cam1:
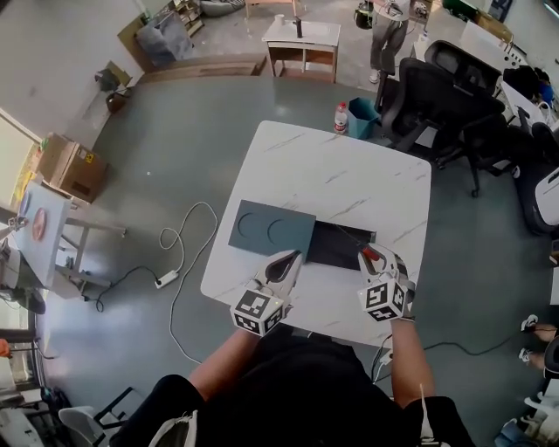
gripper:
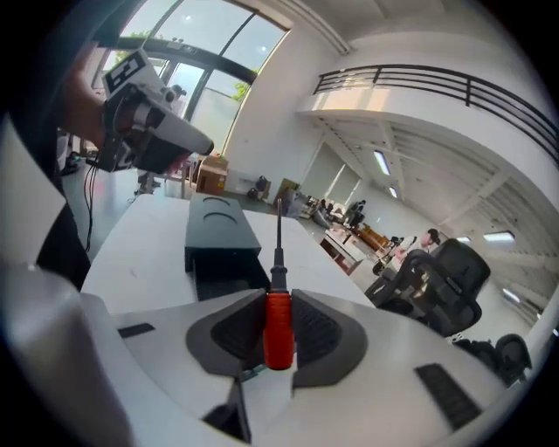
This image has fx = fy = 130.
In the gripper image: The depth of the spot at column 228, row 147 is 258 cm.
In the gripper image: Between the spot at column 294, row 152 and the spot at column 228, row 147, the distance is 172 cm.
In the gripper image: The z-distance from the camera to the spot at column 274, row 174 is 350 cm.
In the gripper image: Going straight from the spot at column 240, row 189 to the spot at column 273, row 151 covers 131 cm.
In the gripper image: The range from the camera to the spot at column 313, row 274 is 40 cm.
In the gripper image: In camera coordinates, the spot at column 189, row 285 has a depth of 21 cm.
